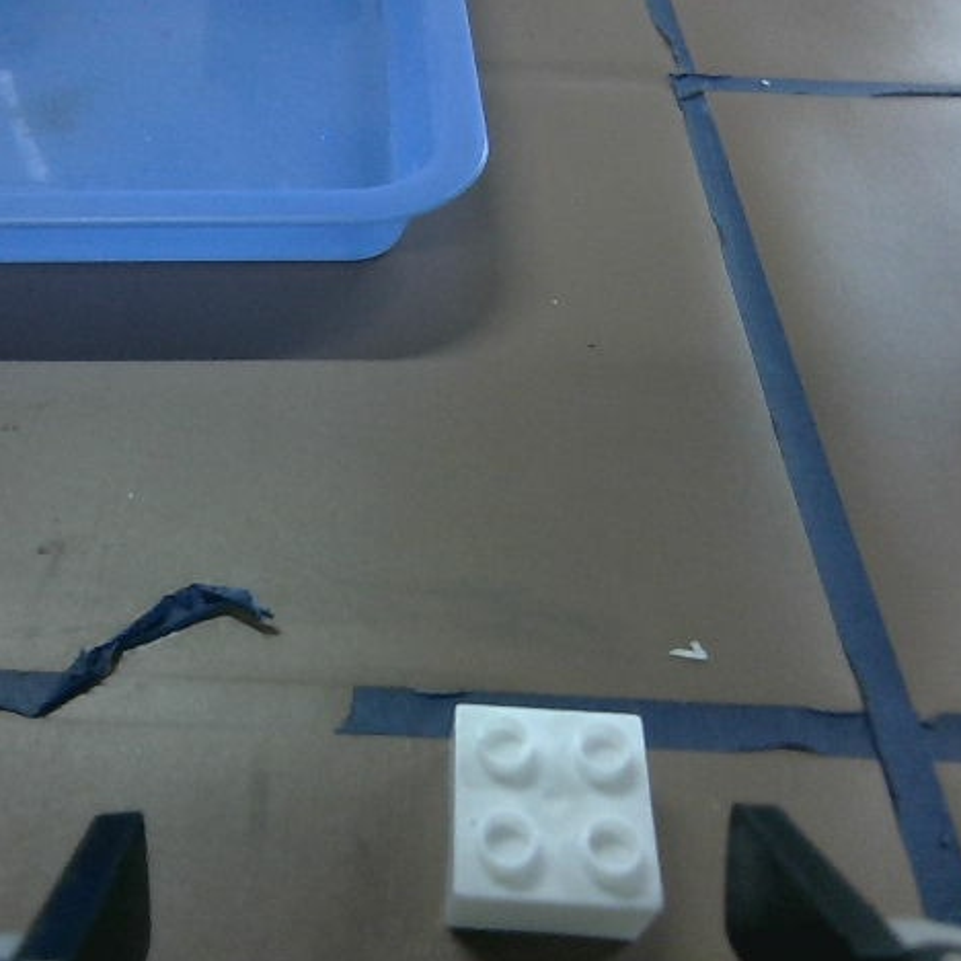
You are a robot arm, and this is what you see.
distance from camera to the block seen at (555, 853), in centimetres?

About 15.0 cm from the camera.

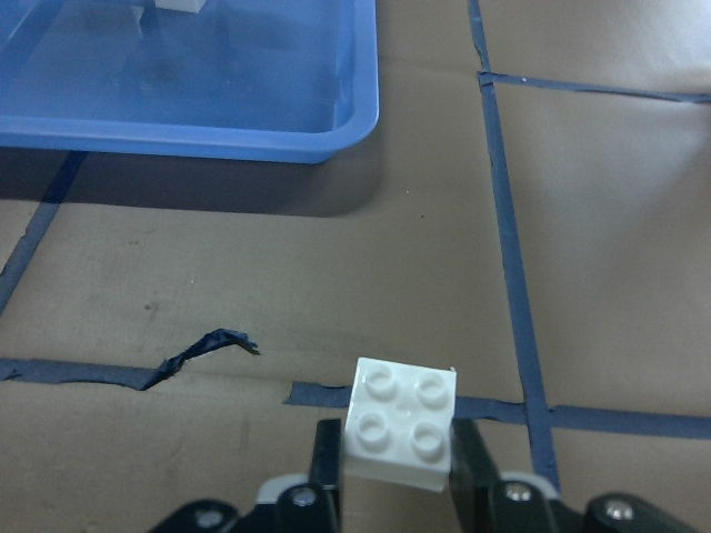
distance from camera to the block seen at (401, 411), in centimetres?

About 15.5 cm from the camera.

